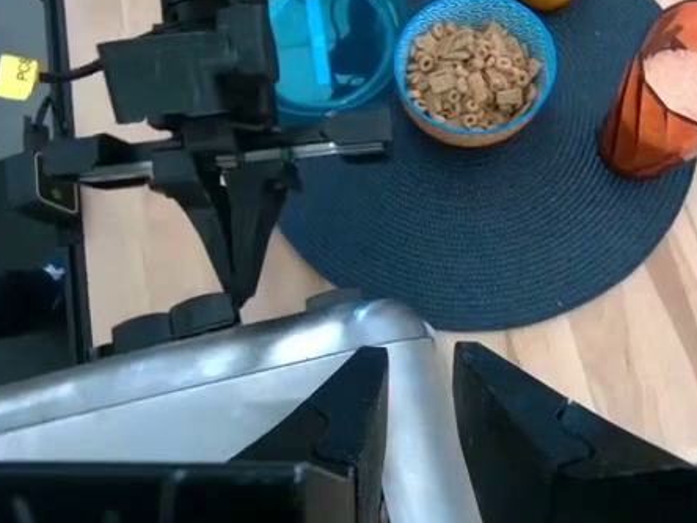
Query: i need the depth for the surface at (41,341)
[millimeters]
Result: Approximately 1324 mm.
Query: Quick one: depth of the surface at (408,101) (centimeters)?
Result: Its depth is about 37.7 cm.
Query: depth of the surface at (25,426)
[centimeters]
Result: Its depth is about 21.4 cm.
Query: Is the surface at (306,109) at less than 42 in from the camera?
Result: Yes
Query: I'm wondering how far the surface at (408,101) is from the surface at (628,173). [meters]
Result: My estimate is 0.180 m.
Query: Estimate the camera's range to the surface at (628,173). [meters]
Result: I'd estimate 0.381 m.
